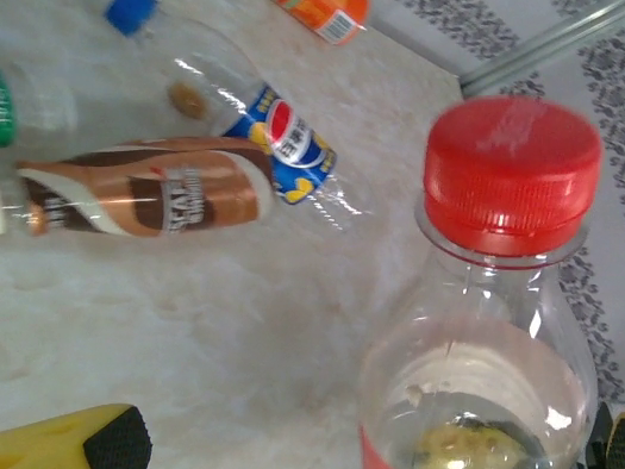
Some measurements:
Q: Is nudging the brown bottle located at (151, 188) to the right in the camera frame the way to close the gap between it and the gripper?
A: yes
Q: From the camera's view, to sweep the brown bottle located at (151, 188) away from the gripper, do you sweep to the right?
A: no
